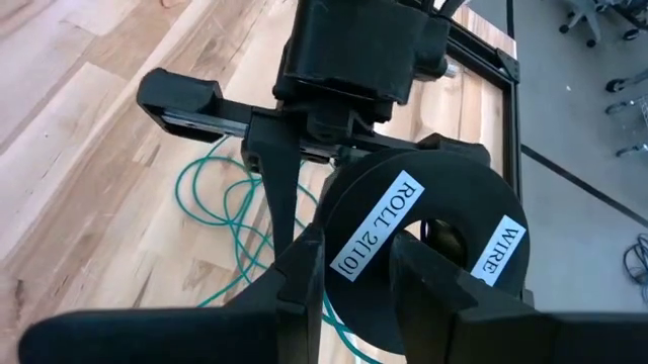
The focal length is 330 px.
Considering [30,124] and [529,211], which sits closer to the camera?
[30,124]

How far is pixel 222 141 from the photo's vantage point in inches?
14.12

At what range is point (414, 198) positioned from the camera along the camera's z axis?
0.108 m

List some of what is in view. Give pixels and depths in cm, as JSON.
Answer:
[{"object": "black spool", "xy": [454, 190], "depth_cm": 11.0}]

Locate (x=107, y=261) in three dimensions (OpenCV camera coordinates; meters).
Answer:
(-0.190, 0.068, 0.283)

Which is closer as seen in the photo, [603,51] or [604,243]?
[604,243]

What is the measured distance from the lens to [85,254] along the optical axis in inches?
10.95

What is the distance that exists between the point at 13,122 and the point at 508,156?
65.1cm

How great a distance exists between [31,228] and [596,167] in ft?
9.411

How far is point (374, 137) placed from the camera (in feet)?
0.594

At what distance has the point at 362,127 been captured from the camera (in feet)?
0.569

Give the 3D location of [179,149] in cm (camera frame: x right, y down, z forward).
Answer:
(-15.4, -3.6, 34.3)

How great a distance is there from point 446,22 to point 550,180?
7.319 ft

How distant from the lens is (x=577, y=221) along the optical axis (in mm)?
1910

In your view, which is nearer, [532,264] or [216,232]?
[216,232]

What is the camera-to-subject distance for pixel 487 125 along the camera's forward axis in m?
0.580

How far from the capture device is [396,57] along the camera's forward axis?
0.401 ft

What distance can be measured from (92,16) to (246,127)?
325mm
